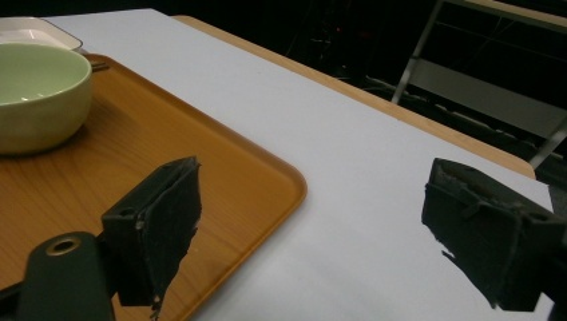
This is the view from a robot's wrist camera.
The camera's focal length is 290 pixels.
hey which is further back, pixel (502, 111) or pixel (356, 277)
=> Pixel (502, 111) is deeper.
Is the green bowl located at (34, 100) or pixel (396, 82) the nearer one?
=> I'd say the green bowl located at (34, 100).
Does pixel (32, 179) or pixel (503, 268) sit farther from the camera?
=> Pixel (32, 179) is the farther one.
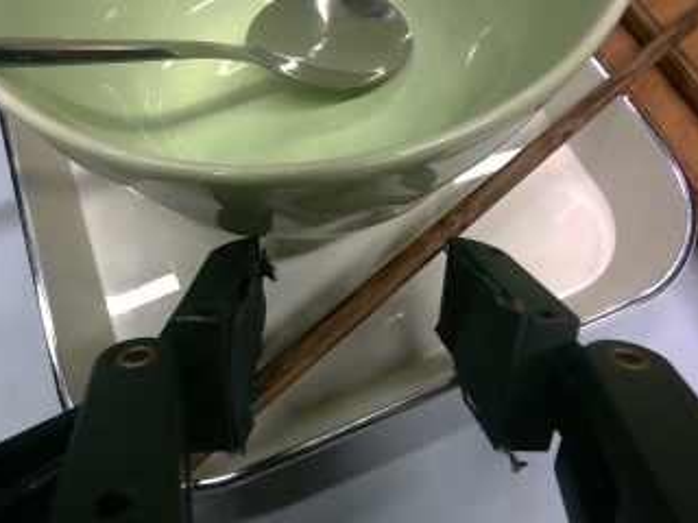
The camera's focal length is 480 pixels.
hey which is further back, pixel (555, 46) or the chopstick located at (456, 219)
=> The chopstick located at (456, 219) is deeper.
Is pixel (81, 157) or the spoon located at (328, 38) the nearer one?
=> I'd say pixel (81, 157).
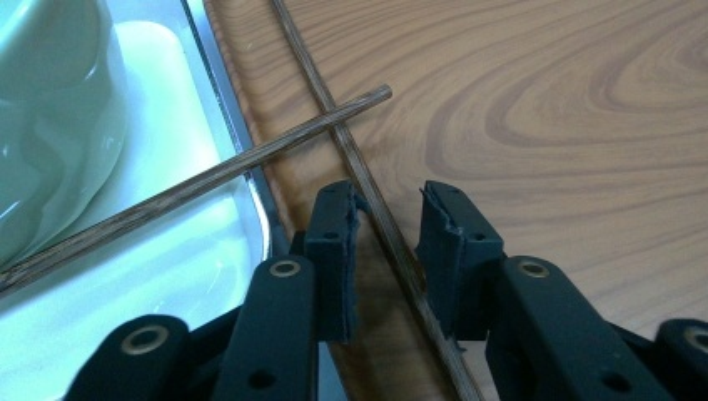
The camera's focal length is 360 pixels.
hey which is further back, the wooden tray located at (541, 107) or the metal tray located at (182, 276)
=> The wooden tray is deeper.
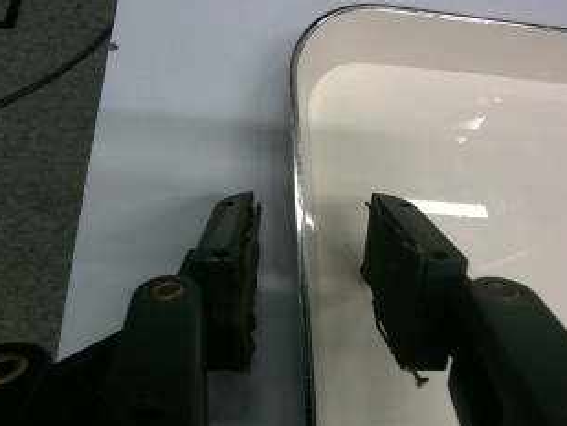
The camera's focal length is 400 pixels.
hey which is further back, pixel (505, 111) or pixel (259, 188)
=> Pixel (505, 111) is deeper.
